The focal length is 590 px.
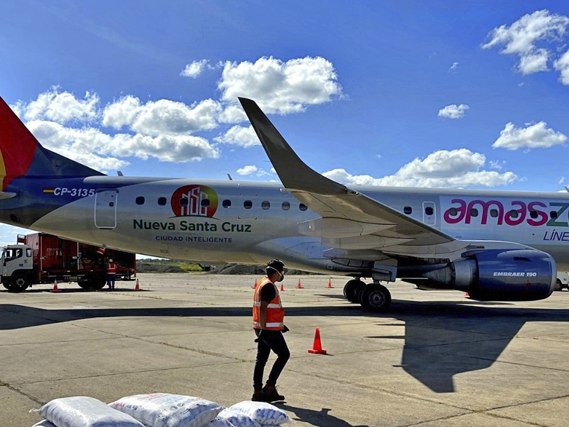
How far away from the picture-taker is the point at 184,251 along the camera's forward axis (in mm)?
16549

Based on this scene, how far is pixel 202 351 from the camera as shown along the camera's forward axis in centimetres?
882

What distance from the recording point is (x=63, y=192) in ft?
53.8

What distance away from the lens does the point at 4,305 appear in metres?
16.8

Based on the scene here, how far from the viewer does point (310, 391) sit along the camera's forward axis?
628cm

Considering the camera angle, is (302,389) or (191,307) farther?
(191,307)

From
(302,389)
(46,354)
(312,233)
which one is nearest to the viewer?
(302,389)

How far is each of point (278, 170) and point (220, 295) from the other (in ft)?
43.8

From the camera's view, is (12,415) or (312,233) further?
(312,233)

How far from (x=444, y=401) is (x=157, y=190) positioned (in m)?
12.1

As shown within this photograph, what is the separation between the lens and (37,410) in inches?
178

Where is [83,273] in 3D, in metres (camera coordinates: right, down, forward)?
(-9.47, 2.82, 28.93)

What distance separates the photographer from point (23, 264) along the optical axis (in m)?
27.8

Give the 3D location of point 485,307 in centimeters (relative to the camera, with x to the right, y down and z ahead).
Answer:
(620, 289, 1784)

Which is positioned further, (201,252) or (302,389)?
(201,252)

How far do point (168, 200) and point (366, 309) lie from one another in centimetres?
606

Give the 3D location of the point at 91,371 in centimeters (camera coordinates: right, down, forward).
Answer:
(-231, 189, 734)

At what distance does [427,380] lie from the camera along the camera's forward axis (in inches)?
268

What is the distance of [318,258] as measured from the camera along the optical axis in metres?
15.9

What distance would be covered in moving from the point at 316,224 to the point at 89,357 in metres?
7.31

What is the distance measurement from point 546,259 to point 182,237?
939 centimetres

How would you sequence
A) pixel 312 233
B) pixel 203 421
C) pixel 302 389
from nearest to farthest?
pixel 203 421
pixel 302 389
pixel 312 233

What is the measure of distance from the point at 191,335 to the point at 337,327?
2.98 m
